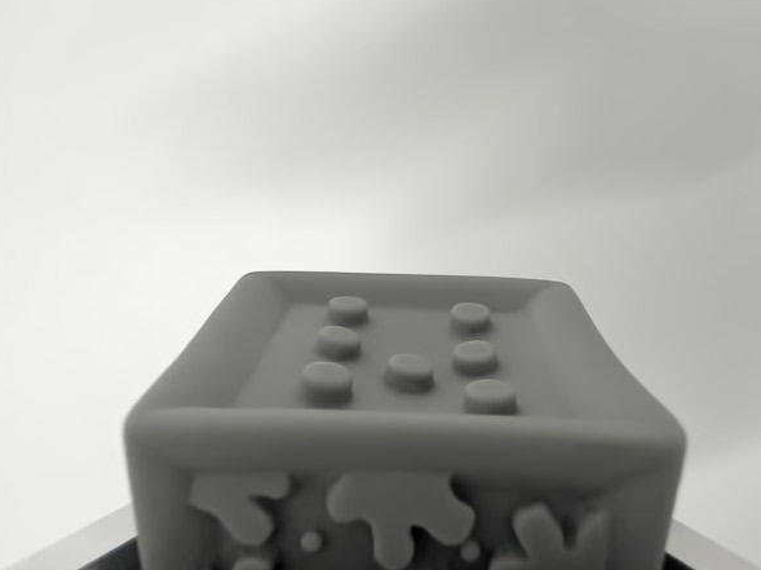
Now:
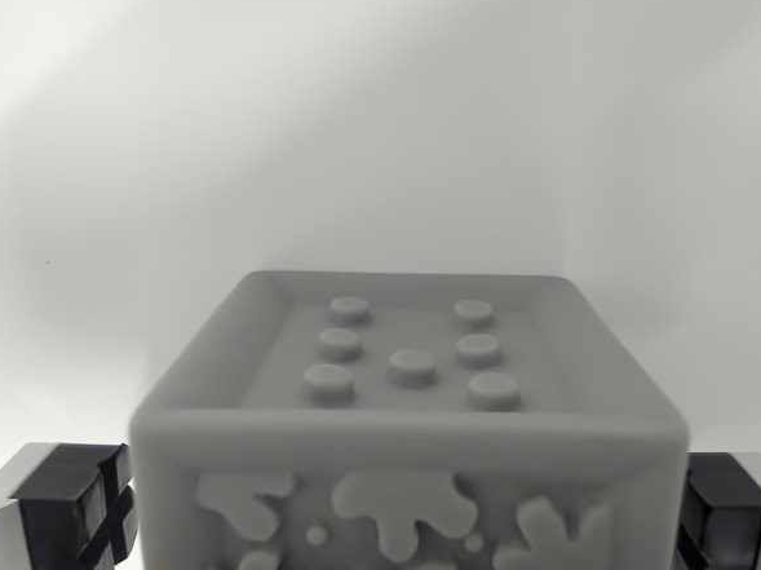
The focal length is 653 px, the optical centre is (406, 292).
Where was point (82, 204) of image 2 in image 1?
[142, 207]
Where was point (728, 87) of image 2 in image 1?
[423, 201]
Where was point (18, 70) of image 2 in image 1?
[125, 147]
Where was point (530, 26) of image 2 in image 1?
[344, 164]
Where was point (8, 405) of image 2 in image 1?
[90, 292]
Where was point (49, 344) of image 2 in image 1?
[115, 267]
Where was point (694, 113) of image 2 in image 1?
[409, 209]
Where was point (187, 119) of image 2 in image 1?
[195, 178]
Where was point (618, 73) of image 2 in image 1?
[379, 188]
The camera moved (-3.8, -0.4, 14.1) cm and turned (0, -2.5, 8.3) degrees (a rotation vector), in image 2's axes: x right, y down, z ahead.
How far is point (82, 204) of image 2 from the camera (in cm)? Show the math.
In image 1: (142, 207)
Lens distortion: small
Without the rotation = (142, 207) rotated by (0, 2.5, -8.3) degrees = (165, 245)
Parallax in x = 165 - 82 = 83 px
Pixels from centre = 165 - 406 = -241 px
Depth = (focal length · move right - pixels from centre · move ahead) / parallax = (653 · (-3.8) - (-241) · 14.1) / 83 = (-2481.4 - (-3398.1)) / 83 = 916.7 / 83 = 11.0 cm
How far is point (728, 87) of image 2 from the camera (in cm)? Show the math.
In image 1: (423, 201)
Lens distortion: small
Without the rotation = (423, 201) rotated by (0, 2.5, -8.3) degrees = (438, 197)
Parallax in x = 438 - 728 = -290 px
Pixels from centre = 438 - 406 = 32 px
Depth = (focal length · move right - pixels from centre · move ahead) / parallax = (653 · (-3.8) - 32 · 14.1) / (-290) = (-2481.4 - 451.2) / (-290) = -2932.6 / (-290) = 10.1 cm
